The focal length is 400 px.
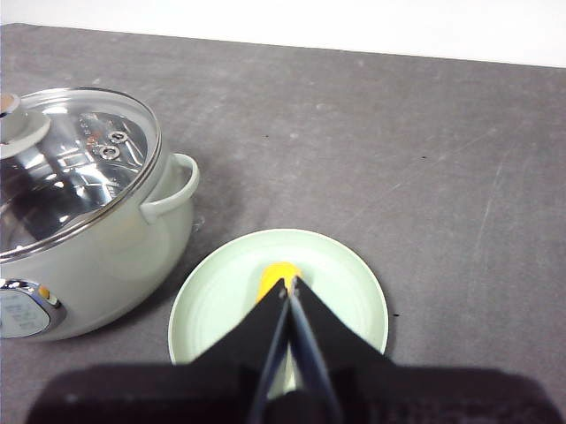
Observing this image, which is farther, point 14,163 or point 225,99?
point 225,99

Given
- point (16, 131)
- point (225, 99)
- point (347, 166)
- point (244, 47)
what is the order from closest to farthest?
point (16, 131) → point (347, 166) → point (225, 99) → point (244, 47)

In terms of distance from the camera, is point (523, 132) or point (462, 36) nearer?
point (523, 132)

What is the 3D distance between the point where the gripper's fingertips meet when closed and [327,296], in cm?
27.6

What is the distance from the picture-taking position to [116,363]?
0.37 m

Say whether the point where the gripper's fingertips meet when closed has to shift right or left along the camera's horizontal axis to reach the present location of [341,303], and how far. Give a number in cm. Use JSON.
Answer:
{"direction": "right", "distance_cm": 5.1}

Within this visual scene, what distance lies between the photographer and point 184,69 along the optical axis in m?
0.75

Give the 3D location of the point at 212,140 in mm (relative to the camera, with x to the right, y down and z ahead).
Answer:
(-116, -106, 597)

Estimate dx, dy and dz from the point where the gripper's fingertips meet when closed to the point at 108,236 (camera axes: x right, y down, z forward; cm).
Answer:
(-14.6, -0.5, 18.7)

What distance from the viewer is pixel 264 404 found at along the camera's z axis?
3.31 inches

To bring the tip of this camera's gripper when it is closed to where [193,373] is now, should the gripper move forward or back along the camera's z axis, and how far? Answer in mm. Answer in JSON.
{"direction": "back", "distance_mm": 78}

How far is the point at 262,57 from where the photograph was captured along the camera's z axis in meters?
0.77

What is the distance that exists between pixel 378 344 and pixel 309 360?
11.03 inches

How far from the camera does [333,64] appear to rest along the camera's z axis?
0.73 meters

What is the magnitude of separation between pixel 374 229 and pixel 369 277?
8.7 centimetres

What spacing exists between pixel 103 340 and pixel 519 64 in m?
0.75

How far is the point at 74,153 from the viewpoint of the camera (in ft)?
1.44

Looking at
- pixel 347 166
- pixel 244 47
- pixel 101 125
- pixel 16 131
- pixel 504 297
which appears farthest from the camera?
pixel 244 47

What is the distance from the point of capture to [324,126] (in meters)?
0.60

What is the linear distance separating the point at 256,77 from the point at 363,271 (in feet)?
1.50

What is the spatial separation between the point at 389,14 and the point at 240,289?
1.830 ft

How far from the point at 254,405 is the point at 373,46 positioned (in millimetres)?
772

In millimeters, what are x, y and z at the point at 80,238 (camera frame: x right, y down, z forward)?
(-160, 21, 306)

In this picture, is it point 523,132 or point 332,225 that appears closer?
point 332,225

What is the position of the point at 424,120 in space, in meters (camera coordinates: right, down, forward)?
(0.199, -0.135, 0.596)

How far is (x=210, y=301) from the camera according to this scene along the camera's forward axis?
1.316 feet

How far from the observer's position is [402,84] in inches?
26.27
